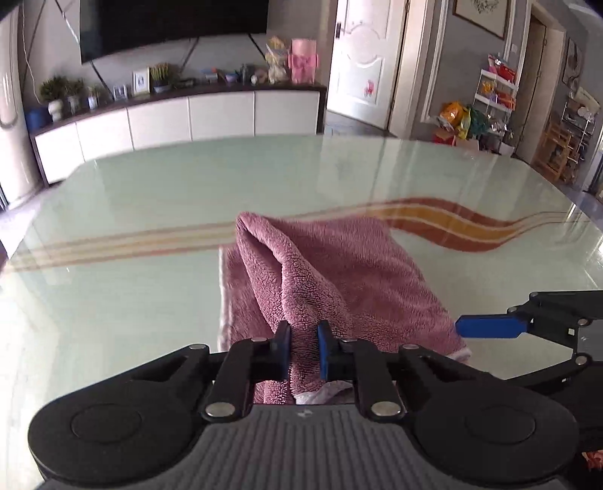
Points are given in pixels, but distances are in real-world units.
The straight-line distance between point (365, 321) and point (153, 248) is 240 mm.
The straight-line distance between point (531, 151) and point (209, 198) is 3726 mm.
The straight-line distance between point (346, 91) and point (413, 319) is 2737 mm.
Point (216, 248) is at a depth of 293 mm.
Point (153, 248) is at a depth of 285 mm.
